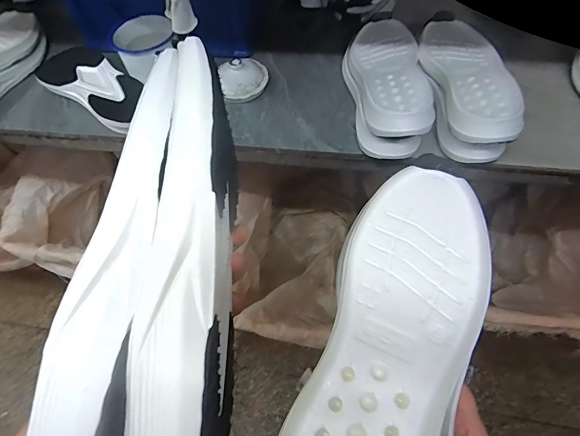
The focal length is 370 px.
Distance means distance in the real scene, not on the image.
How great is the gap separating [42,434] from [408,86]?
1.811ft

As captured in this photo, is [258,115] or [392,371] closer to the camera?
[392,371]

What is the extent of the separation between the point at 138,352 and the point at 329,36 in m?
0.69

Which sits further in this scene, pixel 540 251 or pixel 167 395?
pixel 540 251

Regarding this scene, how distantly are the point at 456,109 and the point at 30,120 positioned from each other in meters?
0.71

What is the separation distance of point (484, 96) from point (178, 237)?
0.49 m

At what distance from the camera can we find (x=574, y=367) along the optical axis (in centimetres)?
130.7

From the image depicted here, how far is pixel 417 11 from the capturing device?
735mm

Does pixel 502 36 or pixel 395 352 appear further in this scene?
pixel 502 36

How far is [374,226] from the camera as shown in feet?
1.02

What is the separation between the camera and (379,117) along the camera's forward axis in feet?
1.64

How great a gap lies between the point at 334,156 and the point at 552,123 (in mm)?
349

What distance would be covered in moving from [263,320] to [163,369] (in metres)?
0.76

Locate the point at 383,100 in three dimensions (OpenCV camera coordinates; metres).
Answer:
(0.131, -0.165, 0.527)

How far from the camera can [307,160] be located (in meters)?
0.60

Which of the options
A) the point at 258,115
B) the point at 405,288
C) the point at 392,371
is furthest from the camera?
the point at 258,115

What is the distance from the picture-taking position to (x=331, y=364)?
0.26 meters

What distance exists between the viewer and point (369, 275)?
29.6 cm

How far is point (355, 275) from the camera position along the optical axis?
11.61 inches

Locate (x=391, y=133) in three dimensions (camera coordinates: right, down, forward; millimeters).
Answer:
(132, -111, 490)

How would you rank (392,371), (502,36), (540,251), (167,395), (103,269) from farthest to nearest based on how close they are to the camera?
1. (540,251)
2. (502,36)
3. (392,371)
4. (103,269)
5. (167,395)

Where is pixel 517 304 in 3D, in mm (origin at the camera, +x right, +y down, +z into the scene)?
(655, 249, 1078)

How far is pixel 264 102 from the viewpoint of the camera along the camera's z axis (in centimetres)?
64.1
